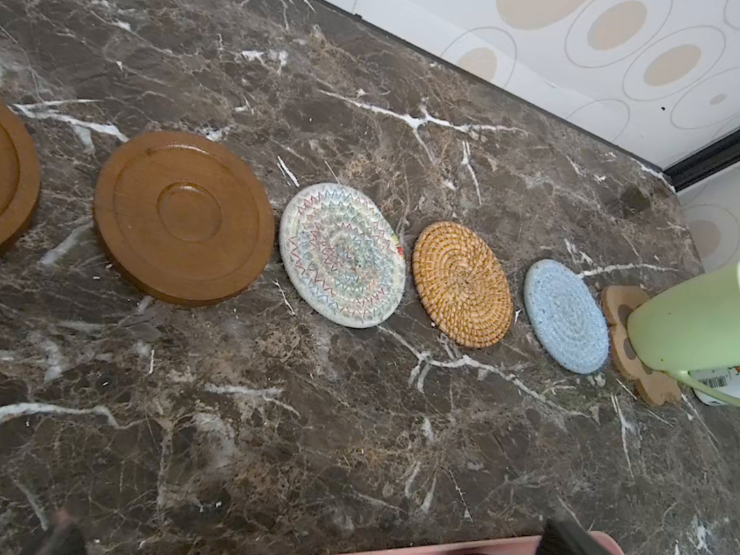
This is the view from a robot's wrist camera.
Operator: Given the grey-blue coaster and the brown disc at [180, 206], return the one closer to the camera.
(A) the brown disc (B) the grey-blue coaster
Robot: A
Operator: Not the length, the width: how wide is the brown disc at [180, 206]?
(A) 5.0 cm (B) 10.7 cm
Robot: B
Operator: What distance separates the brown disc at [180, 206] from the grey-blue coaster at [561, 305]?
(A) 18.0 cm (B) 36.0 cm
Robot: B
